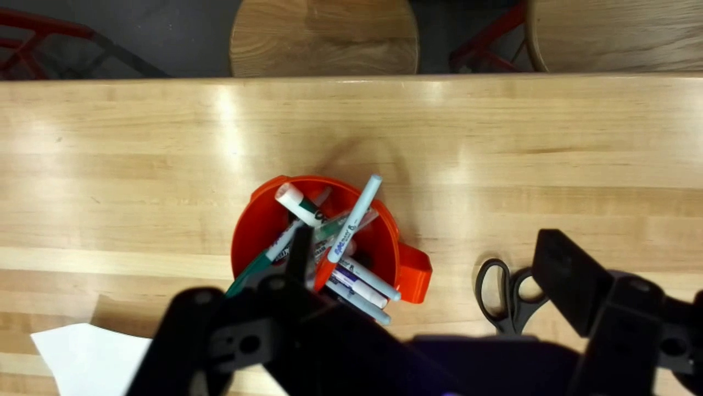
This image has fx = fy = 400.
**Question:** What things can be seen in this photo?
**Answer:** There is a red container of markers, a pair of scissors, a white sheet, a wooden table, round wooden seats and part of a black gripper.

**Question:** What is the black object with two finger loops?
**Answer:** It is a pair of scissors.

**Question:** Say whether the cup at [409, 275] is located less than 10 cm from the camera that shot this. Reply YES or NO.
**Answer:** NO

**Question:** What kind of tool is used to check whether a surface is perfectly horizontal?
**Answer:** A spirit level.

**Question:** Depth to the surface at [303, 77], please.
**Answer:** about 38.3 cm

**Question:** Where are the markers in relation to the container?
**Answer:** The markers are inside the container, with some sticking out over its rim.

